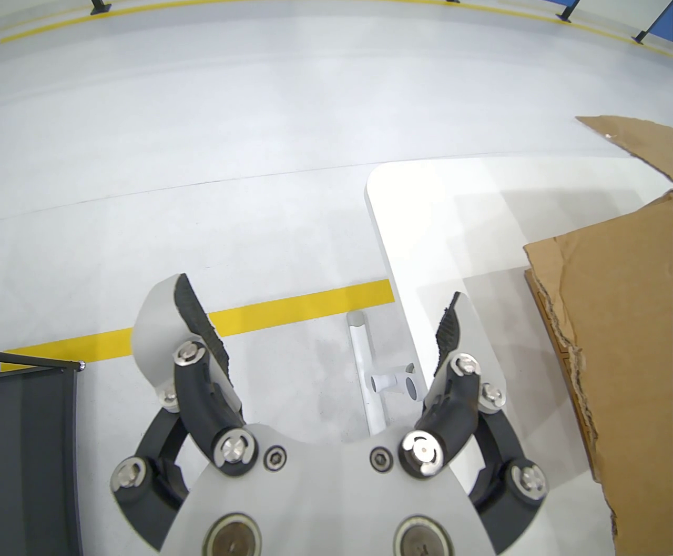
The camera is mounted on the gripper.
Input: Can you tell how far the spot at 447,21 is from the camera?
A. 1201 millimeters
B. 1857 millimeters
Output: B
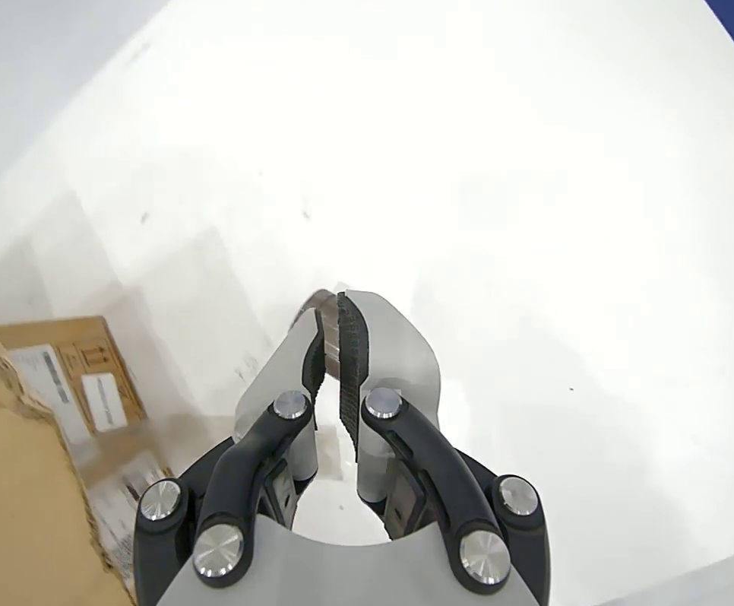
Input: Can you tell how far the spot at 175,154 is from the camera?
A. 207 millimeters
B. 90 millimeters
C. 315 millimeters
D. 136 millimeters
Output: C
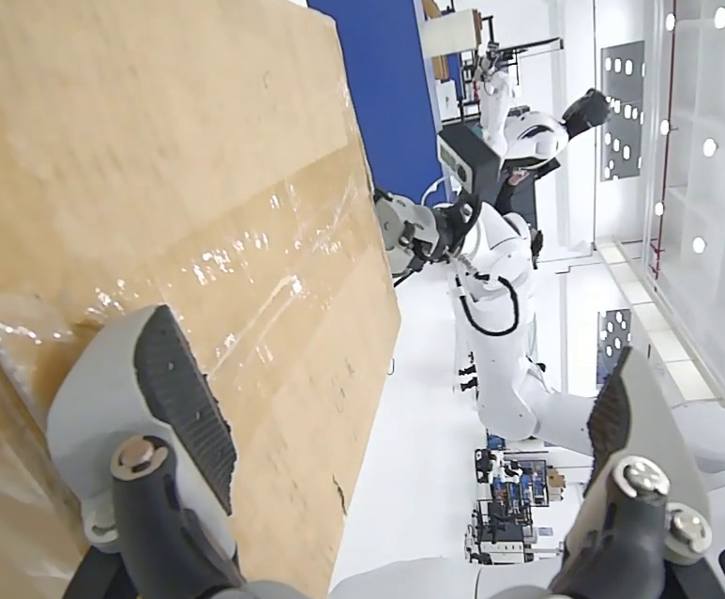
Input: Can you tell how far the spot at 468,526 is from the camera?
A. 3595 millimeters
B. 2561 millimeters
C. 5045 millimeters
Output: C
